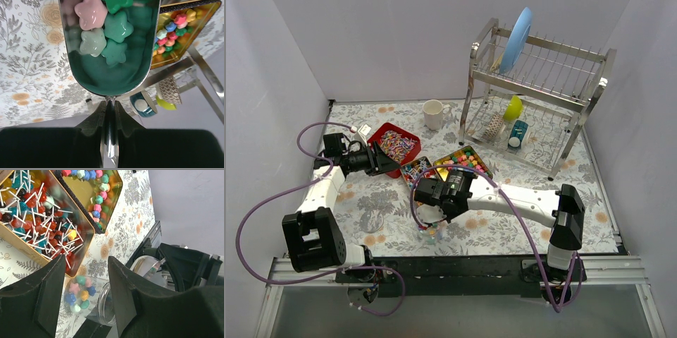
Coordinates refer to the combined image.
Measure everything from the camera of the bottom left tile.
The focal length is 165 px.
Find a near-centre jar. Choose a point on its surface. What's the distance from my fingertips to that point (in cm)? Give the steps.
Where the fingertips would meet: at (86, 259), depth: about 14.9 cm
Near-centre jar: at (82, 296), depth: about 32.0 cm
Forward = object depth - fingertip depth = 32.0 - 14.9 = 17.1 cm
Right of the fingertips: about -0.8 cm
Down from the fingertips: about 9.4 cm
Straight-line distance = sqrt(forward^2 + right^2 + down^2) = sqrt(17.1^2 + (-0.8)^2 + 9.4^2) = 19.5 cm
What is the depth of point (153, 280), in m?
0.82
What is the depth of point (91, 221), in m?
0.34
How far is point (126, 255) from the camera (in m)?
0.58
